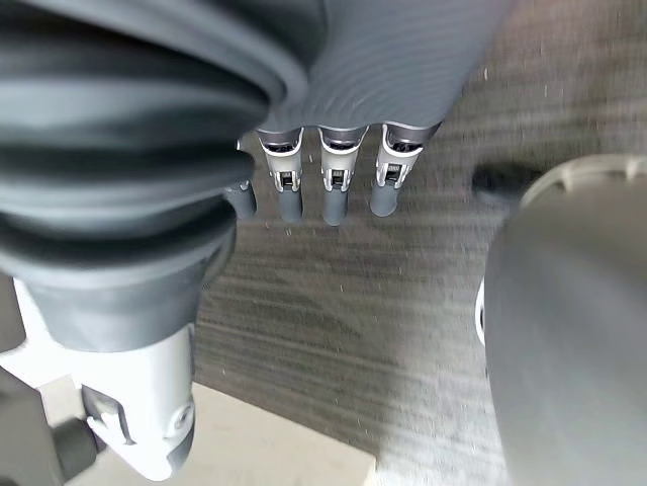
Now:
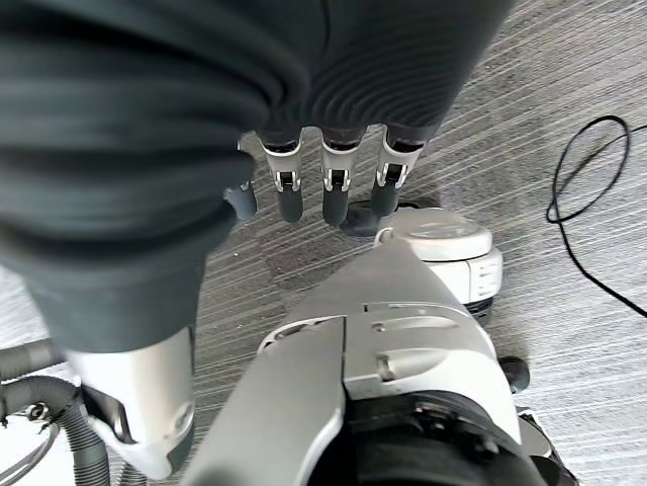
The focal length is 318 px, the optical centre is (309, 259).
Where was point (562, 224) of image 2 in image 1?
out of view
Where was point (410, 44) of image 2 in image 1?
on the gripper
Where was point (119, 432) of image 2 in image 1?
on the gripper
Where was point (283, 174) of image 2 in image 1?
on the gripper
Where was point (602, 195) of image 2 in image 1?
out of view
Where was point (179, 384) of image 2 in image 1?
on the gripper
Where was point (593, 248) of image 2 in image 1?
out of view
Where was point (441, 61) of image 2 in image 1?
on the gripper
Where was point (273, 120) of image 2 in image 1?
on the gripper
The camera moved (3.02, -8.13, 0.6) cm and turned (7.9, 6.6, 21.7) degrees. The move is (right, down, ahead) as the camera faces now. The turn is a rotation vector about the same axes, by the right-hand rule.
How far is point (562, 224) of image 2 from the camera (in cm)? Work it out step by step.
Same point in image 1: out of view, so can't triangulate
Depth ≈ 54.3 cm
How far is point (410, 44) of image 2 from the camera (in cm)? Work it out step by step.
Same point in image 1: it moves with the camera, so can't triangulate
Depth ≈ 6.4 cm
